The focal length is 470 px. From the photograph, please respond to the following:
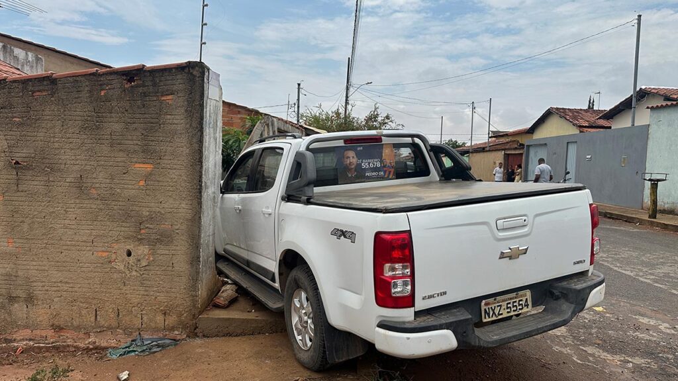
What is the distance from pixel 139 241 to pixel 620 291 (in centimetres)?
550

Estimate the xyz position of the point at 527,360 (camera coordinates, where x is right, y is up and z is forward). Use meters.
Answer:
(1.50, -1.36, 3.72)

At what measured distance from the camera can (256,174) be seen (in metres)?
4.66

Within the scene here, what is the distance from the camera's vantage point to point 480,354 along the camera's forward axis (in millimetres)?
3816

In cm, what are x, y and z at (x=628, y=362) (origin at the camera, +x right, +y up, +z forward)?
(230, -137, 370)

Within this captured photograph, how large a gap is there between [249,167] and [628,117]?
69.7ft

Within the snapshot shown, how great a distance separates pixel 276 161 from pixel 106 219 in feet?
5.38

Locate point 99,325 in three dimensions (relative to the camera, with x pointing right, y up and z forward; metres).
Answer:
(-2.23, -1.25, 4.34)

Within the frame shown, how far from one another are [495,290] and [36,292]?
4084 mm

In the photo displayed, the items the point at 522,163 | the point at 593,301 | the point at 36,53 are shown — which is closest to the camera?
the point at 593,301

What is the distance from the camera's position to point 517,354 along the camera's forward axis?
382cm

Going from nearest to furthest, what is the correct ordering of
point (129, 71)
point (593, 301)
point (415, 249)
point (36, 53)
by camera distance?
point (415, 249), point (593, 301), point (129, 71), point (36, 53)

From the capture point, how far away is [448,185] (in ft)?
13.5

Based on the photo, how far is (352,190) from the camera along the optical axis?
4043mm

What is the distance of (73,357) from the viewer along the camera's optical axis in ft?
13.5

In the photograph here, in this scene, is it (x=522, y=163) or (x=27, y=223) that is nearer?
(x=27, y=223)

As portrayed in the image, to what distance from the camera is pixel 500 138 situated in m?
41.7

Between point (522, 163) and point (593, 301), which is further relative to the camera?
point (522, 163)

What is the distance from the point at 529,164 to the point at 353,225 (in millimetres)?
22162

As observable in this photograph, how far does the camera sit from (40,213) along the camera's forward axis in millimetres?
4301

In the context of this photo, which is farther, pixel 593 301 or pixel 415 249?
pixel 593 301

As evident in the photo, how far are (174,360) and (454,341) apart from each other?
8.00 ft

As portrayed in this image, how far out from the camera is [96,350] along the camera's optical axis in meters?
4.20
